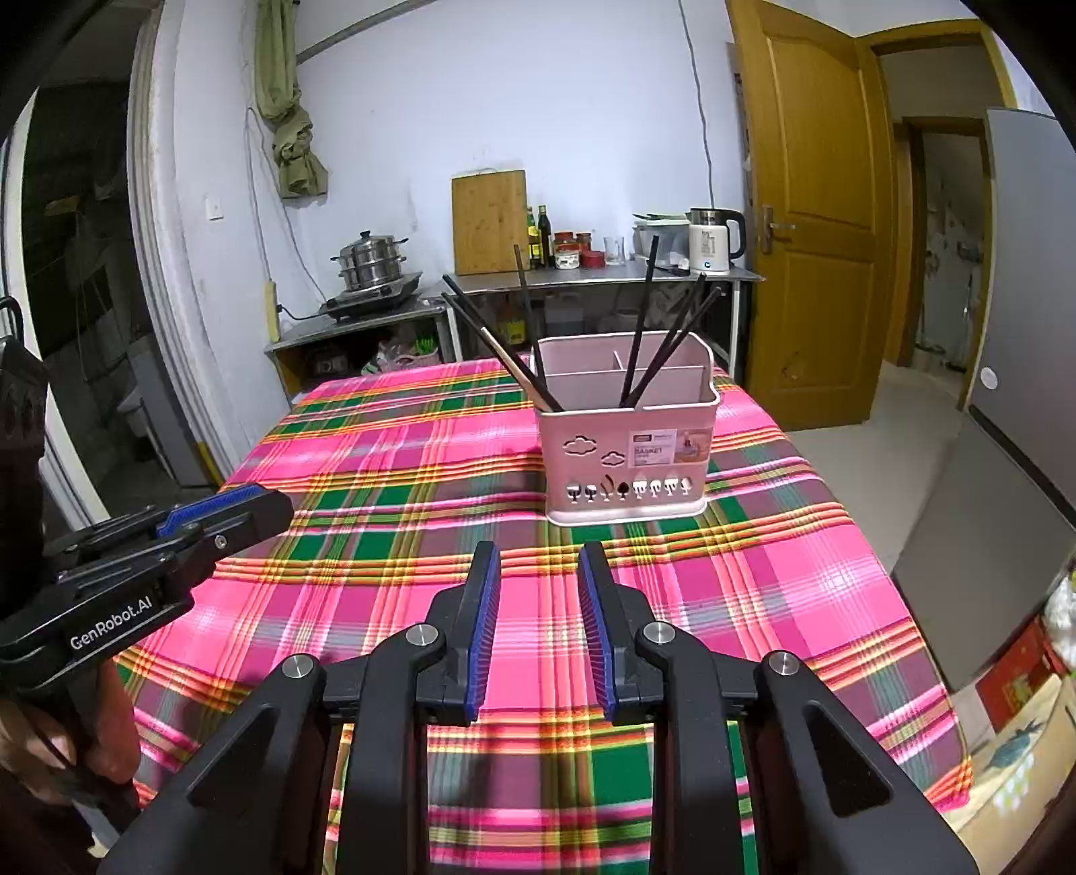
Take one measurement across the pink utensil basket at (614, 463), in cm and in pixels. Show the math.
Physical size ≈ 13.9 cm
Edges: (539, 433), (714, 422)
Size in the image = √((714 − 539)² + (433 − 422)²) = 175 px
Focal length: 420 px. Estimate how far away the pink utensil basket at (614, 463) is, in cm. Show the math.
Depth = focal length × physical size / size in the image = 420 × 13.9 / 175 = 33.4 cm
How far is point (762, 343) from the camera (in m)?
1.439
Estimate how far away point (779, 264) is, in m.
1.264
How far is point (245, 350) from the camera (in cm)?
119.8
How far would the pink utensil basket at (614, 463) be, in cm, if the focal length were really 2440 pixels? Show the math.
Depth = focal length × physical size / size in the image = 2440 × 13.9 / 175 = 193.8 cm
